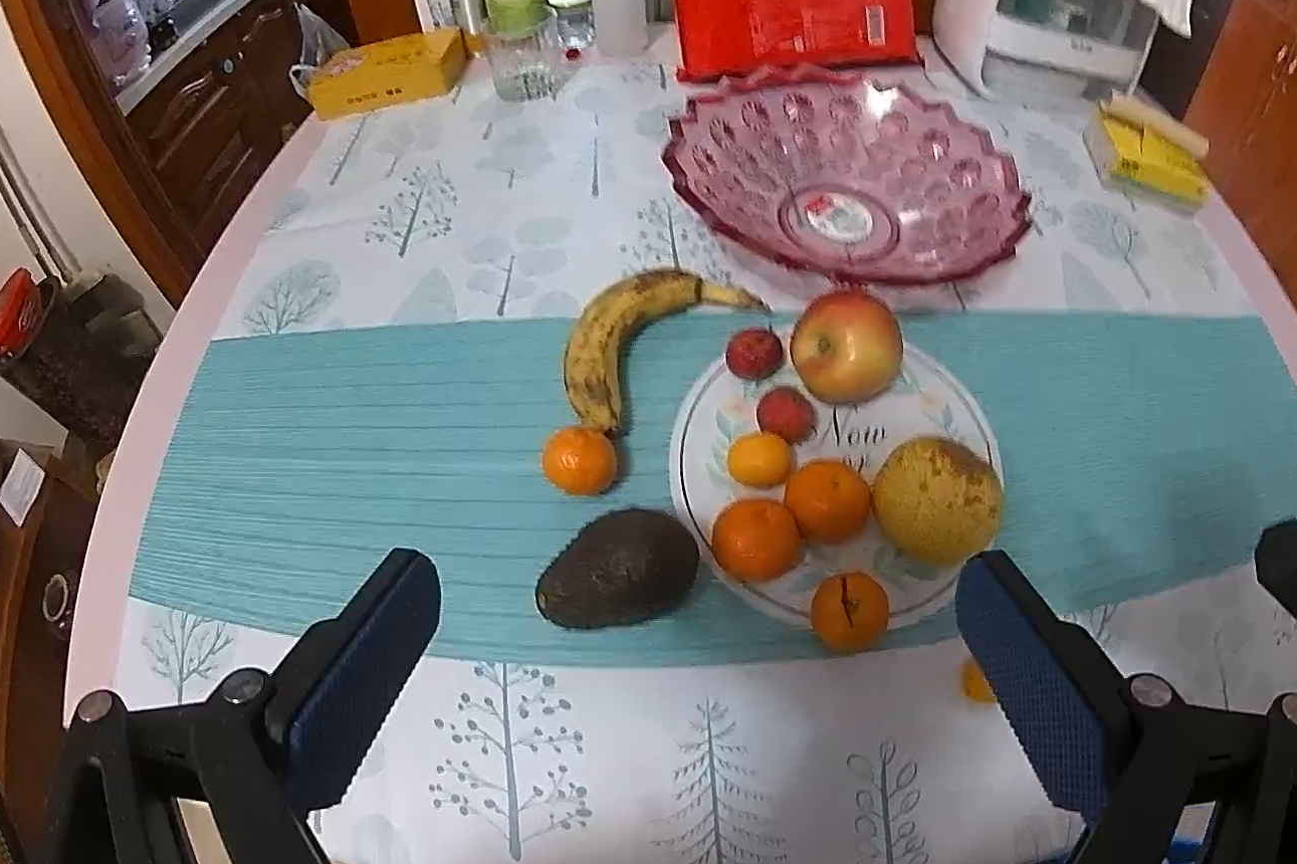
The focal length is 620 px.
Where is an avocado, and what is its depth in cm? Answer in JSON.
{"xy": [630, 563], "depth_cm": 26.9}
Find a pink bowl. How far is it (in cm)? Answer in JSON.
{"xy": [853, 178], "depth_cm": 49.9}
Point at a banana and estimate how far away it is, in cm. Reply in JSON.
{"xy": [591, 368], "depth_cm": 35.8}
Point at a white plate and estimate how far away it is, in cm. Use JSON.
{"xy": [925, 400], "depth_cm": 37.7}
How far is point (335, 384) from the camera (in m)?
0.385
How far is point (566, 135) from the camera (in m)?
0.547
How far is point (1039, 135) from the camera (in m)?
0.574
